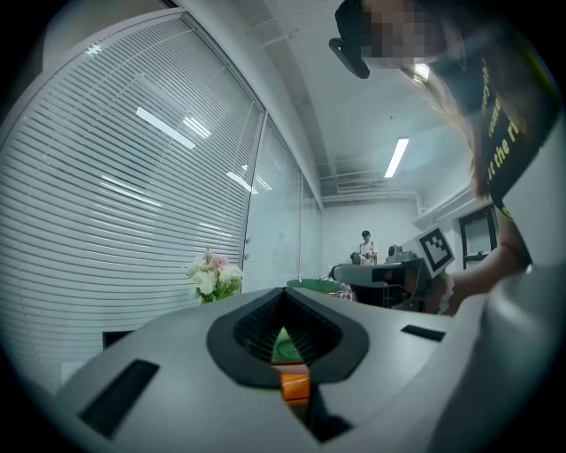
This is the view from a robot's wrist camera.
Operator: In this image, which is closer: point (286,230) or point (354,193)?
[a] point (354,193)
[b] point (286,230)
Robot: b
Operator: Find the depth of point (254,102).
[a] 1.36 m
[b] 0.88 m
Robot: b
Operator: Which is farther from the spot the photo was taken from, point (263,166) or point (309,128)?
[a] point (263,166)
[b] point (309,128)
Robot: b
